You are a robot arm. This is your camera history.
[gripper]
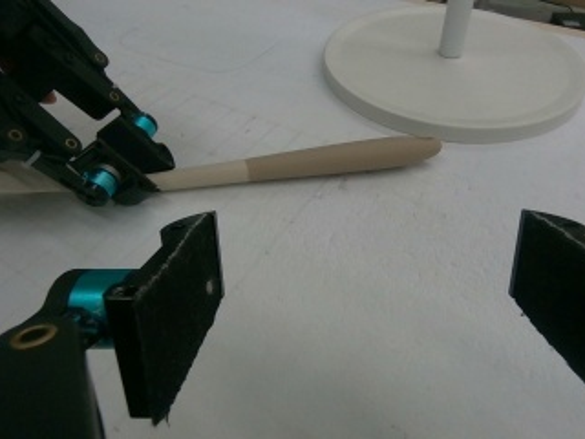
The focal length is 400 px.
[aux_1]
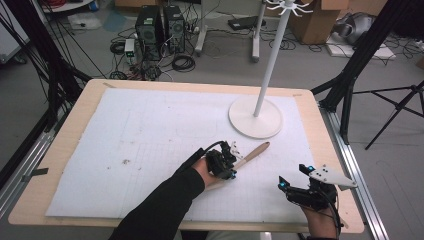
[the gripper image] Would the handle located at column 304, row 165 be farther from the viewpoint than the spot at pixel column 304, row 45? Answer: no
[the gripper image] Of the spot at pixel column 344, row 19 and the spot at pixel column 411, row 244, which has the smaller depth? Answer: the spot at pixel column 411, row 244
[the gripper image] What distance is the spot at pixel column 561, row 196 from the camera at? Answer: 0.216 m
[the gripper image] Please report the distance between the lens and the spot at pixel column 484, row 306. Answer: 0.173 m
